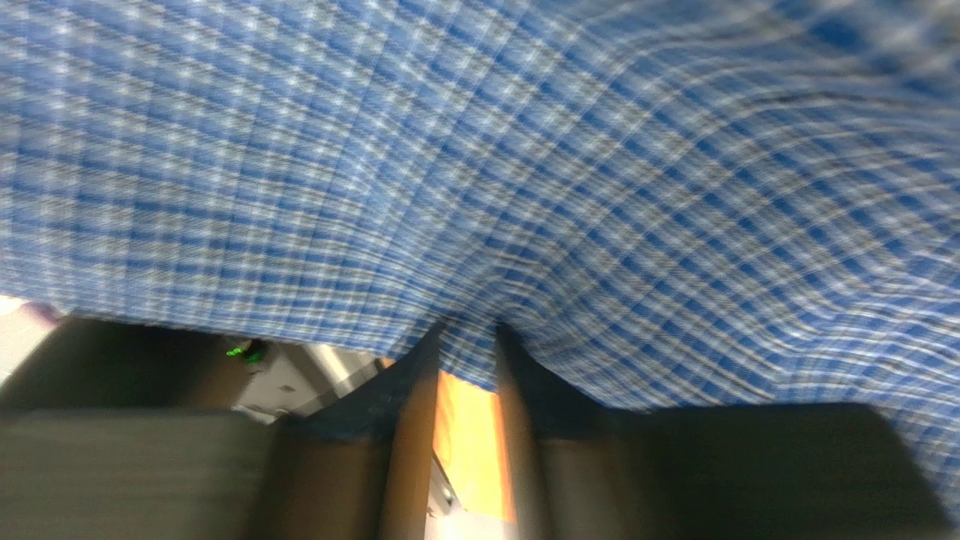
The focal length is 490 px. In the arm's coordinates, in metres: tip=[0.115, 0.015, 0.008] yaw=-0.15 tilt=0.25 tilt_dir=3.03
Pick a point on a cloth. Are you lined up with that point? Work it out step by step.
Cloth: at (641, 177)
Spot straight below the gripper: (471, 324)
Gap right in the image: about 0.035 m
Gap up in the image: about 0.065 m
Image right, in the arm's axes = (cos(yaw), sin(yaw)) = (cos(-0.15), sin(-0.15)) = (0.989, -0.149)
Image up, in the arm's axes = (-sin(yaw), cos(yaw)) = (0.149, 0.989)
Move = gap right * image right + gap up * image up = 0.035 * (0.989, -0.149) + 0.065 * (0.149, 0.989) = (0.044, 0.059) m
Goal = tip + move = (0.115, 0.015) + (0.044, 0.059) = (0.159, 0.074) m
Distance to move = sqrt(0.044^2 + 0.059^2) = 0.074 m
Lined up (within 0.02 m)? 0.074 >= 0.02, so no
